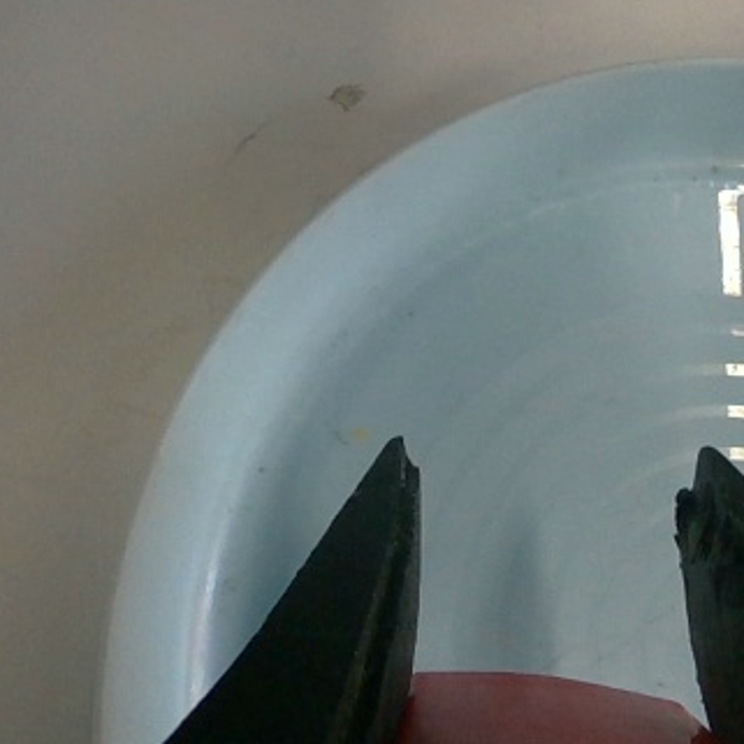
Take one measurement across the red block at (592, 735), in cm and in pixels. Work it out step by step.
Physical size ≈ 2.8 cm
Opposite edges: (402, 735), (708, 735)
Size in pixels = 708 - 402 = 306 px
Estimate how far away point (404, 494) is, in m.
0.087
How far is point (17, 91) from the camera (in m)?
0.172
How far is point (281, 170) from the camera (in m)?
0.167
